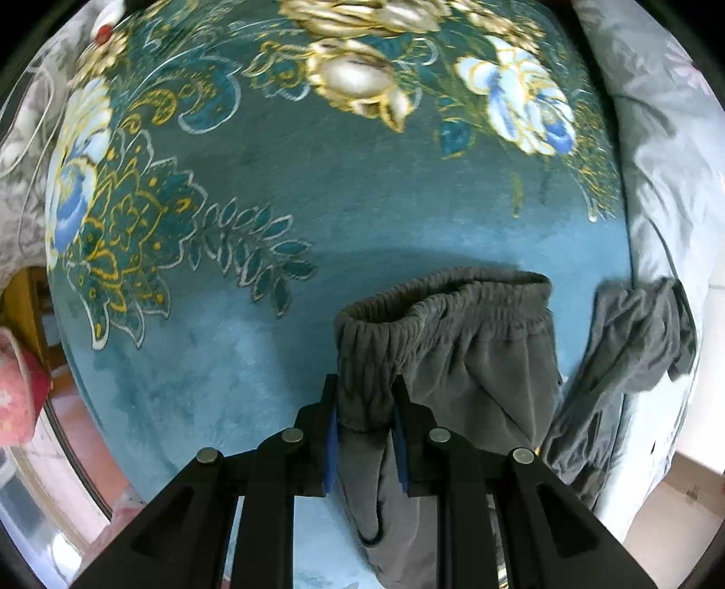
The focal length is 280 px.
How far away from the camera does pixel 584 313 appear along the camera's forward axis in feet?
0.898

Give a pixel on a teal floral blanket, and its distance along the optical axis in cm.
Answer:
(272, 227), 18.6 cm

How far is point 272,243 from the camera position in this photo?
0.187 meters

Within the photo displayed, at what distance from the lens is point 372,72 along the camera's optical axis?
0.189 m

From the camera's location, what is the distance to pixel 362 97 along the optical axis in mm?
190

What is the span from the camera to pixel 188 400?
18.2 cm

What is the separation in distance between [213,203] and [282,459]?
7.20 inches

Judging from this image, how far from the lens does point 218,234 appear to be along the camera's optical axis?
0.576ft

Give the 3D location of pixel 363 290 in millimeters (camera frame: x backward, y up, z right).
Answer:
(-207, 14, 1)

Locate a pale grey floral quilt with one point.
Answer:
(657, 159)

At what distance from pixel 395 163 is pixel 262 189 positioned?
0.355 ft

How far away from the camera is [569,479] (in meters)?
0.279

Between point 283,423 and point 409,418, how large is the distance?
0.151m

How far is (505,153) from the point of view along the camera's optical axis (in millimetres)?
225

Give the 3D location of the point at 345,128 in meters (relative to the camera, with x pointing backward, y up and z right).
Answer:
(-0.191, 0.148, -0.013)

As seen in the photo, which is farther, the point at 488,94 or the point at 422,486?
the point at 488,94

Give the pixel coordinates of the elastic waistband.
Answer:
(363, 376)

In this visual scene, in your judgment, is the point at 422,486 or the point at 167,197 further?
the point at 167,197

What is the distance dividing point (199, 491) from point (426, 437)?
6.6 cm

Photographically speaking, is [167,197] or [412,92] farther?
[412,92]

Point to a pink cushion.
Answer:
(18, 385)
